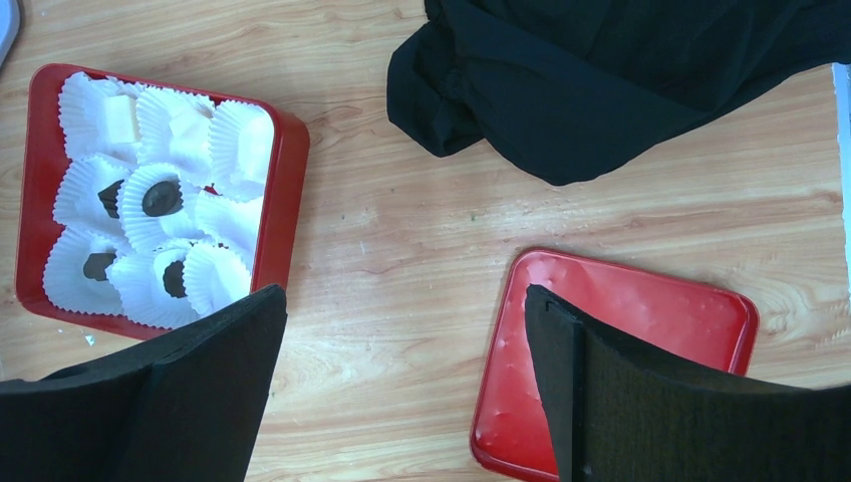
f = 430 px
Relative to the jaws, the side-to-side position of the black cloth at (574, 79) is 3.7 in right.
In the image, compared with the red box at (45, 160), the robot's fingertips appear lower.
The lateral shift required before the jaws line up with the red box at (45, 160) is 10.9 in left.
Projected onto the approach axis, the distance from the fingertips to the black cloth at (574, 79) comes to 5.9 in.
